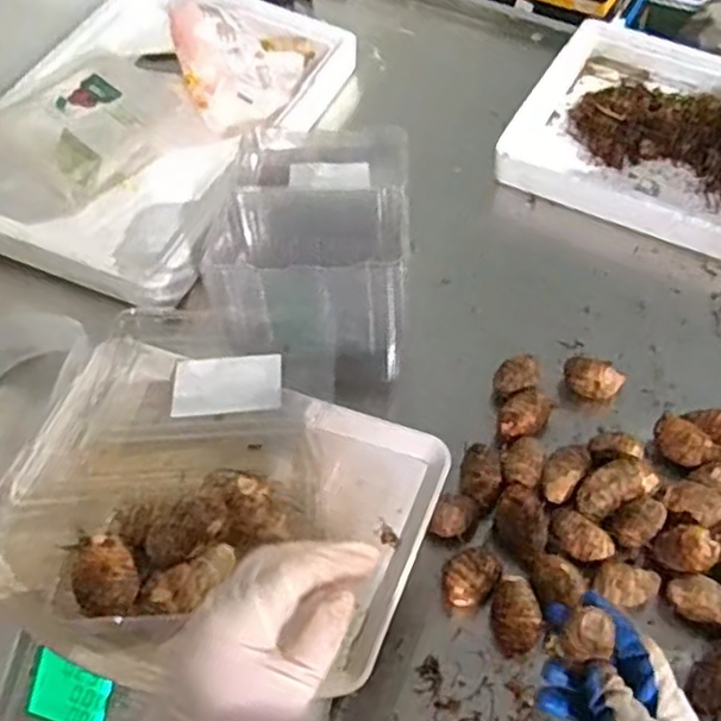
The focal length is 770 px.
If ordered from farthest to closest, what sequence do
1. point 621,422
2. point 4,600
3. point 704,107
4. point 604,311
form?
point 704,107 > point 604,311 > point 621,422 > point 4,600

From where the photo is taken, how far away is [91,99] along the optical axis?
34.94 inches

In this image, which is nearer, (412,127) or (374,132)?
(374,132)

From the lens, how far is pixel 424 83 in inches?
40.59

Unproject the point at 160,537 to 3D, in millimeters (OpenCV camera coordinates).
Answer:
(-124, 111, 491)

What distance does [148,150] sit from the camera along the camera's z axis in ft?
2.980

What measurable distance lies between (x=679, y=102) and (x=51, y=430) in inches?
31.24

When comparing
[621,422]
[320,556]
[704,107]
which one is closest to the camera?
[320,556]

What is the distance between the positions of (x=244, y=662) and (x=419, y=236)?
61.3 centimetres

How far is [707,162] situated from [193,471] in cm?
69.0

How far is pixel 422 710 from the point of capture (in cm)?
57.9

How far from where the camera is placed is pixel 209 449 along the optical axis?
0.583 m

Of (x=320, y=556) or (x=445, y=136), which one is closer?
(x=320, y=556)

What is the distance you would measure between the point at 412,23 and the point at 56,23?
18.10 inches

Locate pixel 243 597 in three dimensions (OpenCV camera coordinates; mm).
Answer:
(-53, 108, 350)

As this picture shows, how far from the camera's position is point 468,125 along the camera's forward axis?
0.976m

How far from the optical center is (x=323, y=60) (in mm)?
1015

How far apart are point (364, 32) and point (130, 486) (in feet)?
2.569

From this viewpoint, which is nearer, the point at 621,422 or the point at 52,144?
the point at 621,422

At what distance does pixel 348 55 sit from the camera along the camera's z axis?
1023 millimetres

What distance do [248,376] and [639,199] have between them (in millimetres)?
504

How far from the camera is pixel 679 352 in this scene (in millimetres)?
775

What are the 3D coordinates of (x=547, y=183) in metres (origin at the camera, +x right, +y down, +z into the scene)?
(0.213, -0.199, 0.870)
